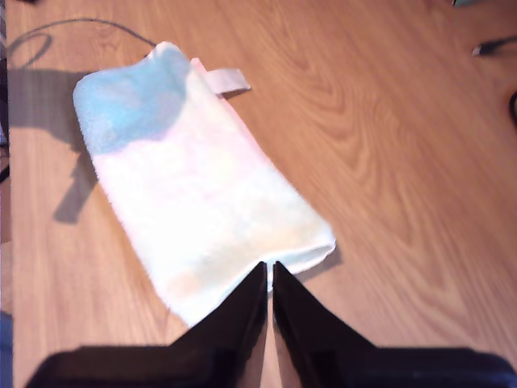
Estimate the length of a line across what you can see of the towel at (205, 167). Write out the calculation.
True span ≈ 12.0 cm
Opposite edges: (116, 215), (254, 142)
Apparent span = √((254 − 116)² + (215 − 142)²) = 156 px
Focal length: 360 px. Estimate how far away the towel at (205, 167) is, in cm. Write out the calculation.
Depth = focal length × true span ÷ apparent span = 360 × 12.0 ÷ 156 = 27.7 cm
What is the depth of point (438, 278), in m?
0.253
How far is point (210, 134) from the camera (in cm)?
29.8
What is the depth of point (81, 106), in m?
0.306
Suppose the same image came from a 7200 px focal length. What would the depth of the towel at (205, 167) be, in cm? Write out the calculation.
Depth = focal length × true span ÷ apparent span = 7200 × 12.0 ÷ 156 = 553.8 cm
